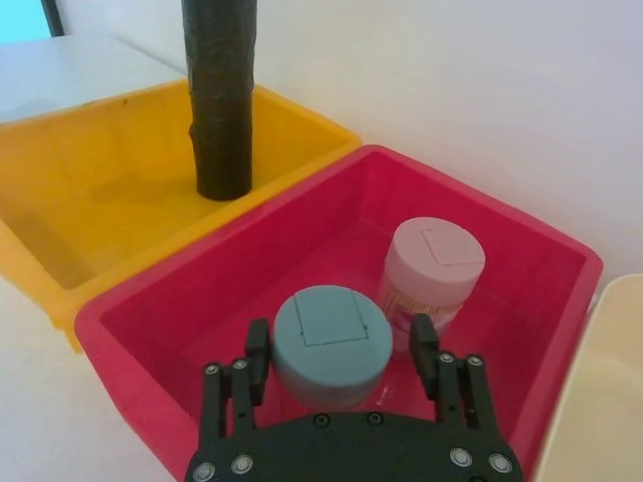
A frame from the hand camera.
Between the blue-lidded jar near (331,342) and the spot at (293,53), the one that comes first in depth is the blue-lidded jar near (331,342).
